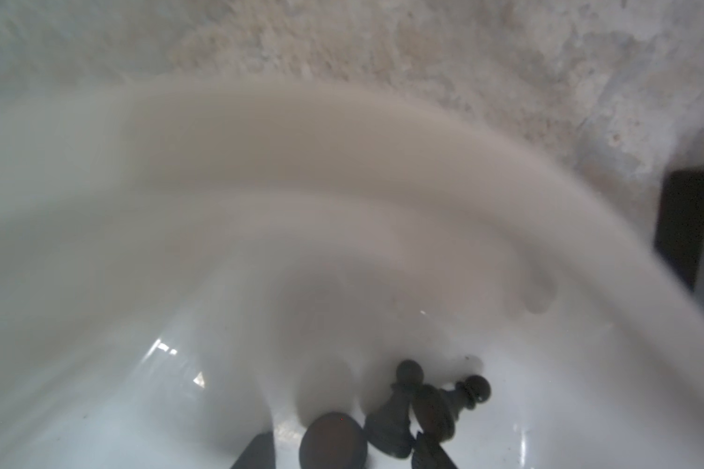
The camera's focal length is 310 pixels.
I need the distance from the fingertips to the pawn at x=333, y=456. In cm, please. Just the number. 0.3
